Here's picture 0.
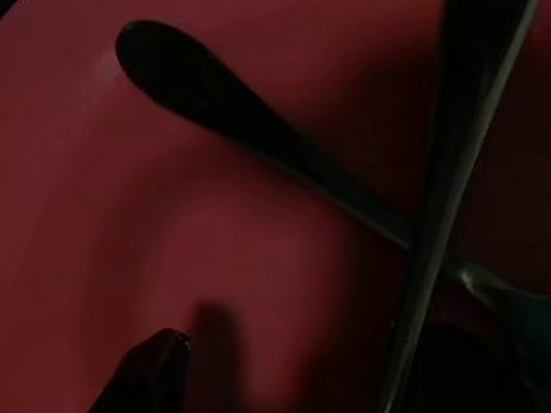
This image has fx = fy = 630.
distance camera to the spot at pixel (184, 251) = 141 millimetres
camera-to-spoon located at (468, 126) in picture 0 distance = 105 millimetres
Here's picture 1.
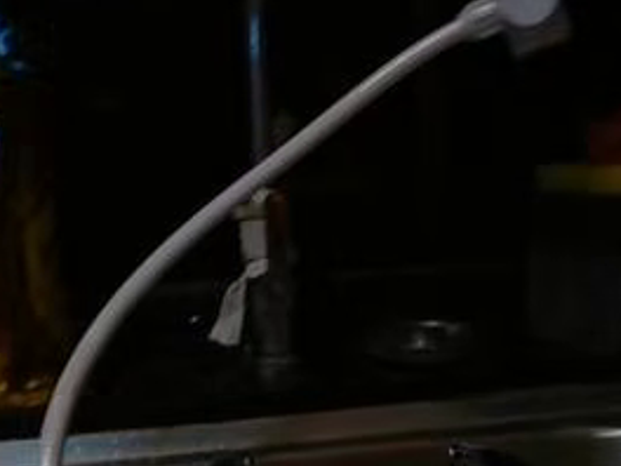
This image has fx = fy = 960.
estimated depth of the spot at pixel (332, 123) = 460 millimetres
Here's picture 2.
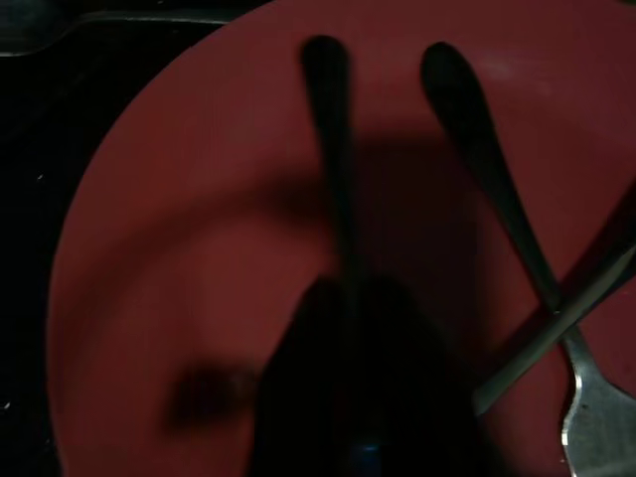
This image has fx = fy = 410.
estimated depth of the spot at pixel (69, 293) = 108 millimetres
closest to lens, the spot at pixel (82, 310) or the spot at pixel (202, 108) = the spot at pixel (82, 310)
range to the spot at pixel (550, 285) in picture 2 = 116 millimetres
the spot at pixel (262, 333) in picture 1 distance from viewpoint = 546 millimetres
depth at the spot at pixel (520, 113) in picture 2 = 132 millimetres
